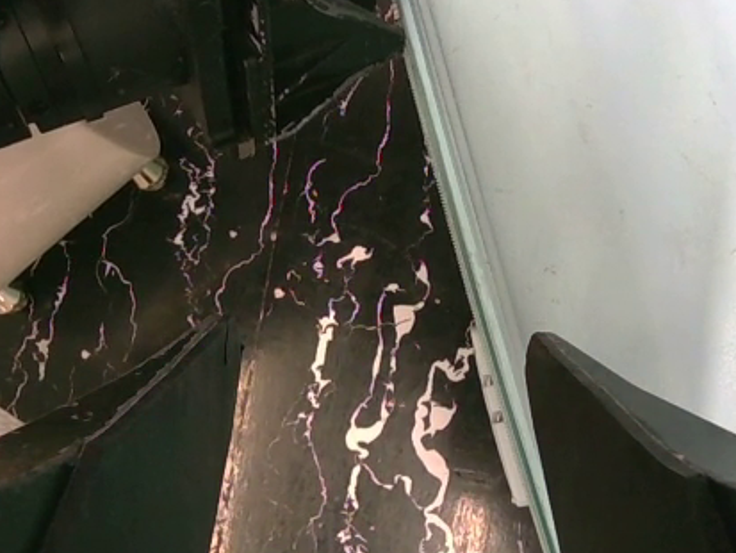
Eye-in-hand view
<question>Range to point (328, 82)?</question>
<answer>About 0.285 m from the camera.</answer>
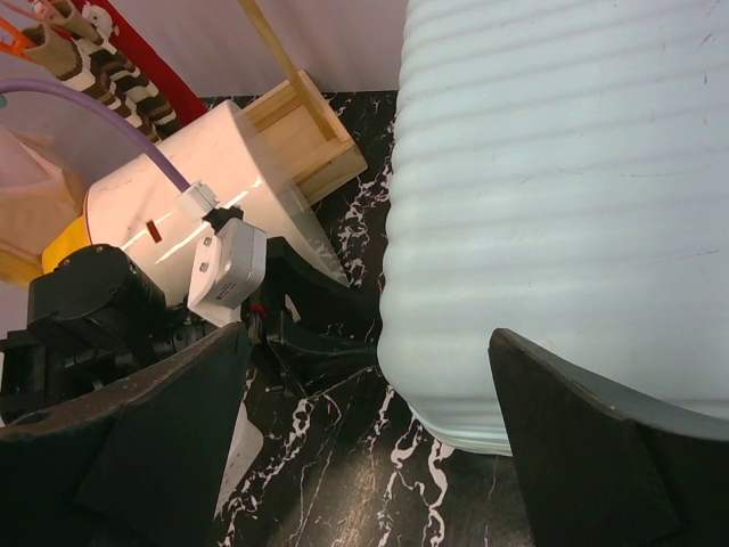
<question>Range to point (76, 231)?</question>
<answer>About 0.703 m from the camera.</answer>
